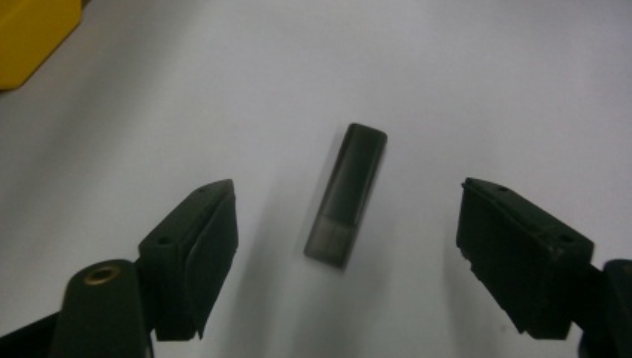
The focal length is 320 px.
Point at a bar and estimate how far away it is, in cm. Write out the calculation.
Position in the image: (346, 196)
Edge pixels: (326, 188), (367, 202)
Size in pixels = sqrt((367 - 326)**2 + (202 - 188)**2) = 43 px
True size ~ 1.8 cm
Depth = focal length * true size / size in pixels = 320 * 1.8 / 43 = 13.4 cm
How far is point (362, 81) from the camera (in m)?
0.168
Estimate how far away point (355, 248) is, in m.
0.131
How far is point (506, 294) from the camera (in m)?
0.078
